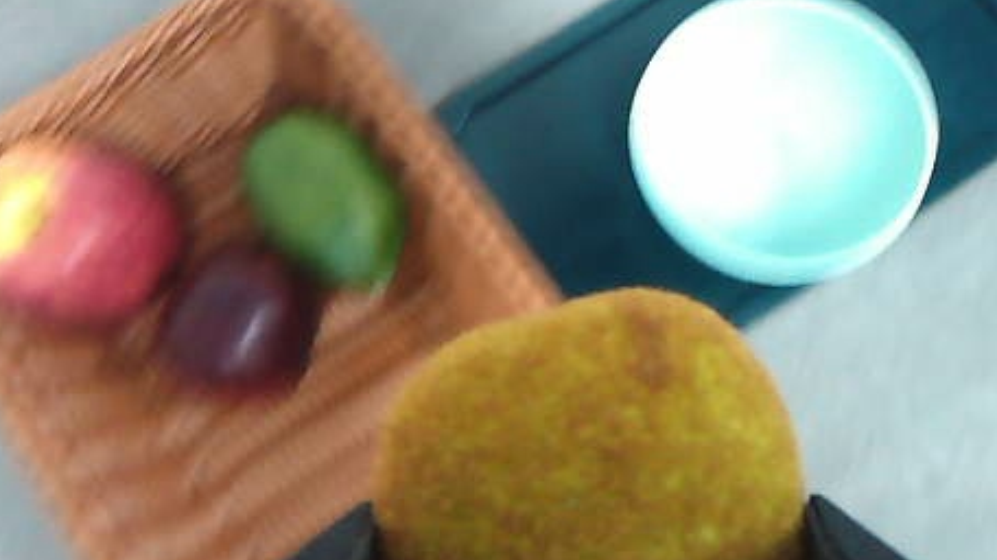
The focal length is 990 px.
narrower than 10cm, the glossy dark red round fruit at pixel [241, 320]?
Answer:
yes
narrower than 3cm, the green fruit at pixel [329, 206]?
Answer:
no
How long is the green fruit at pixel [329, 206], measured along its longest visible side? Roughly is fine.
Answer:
8cm
